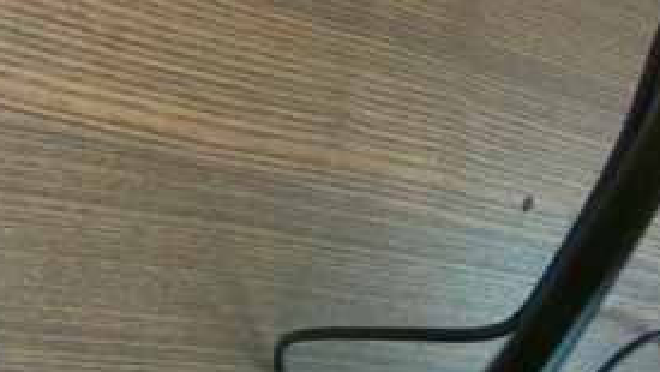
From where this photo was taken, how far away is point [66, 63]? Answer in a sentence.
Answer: It's 21.7 cm away.
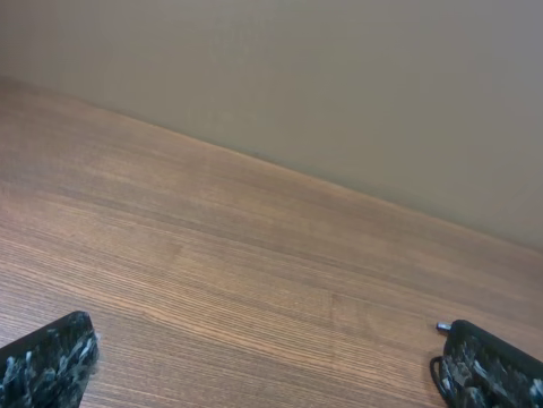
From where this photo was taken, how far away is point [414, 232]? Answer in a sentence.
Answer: It's 56.4 cm away.
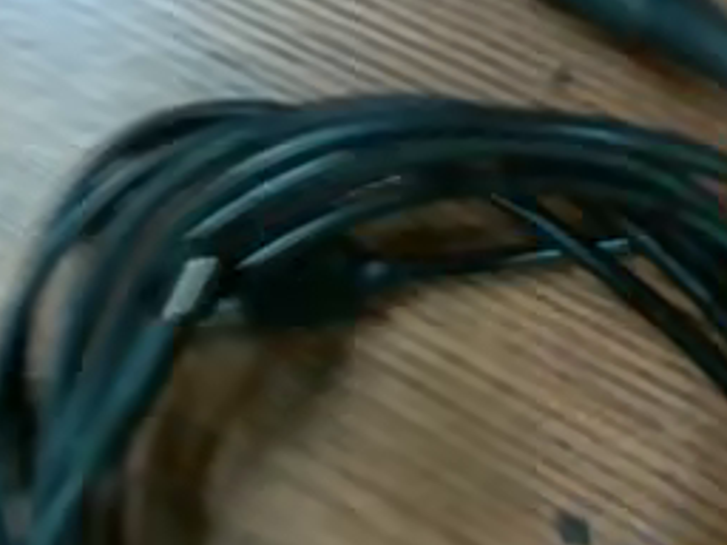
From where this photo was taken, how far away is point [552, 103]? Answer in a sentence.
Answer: It's 12.8 cm away.
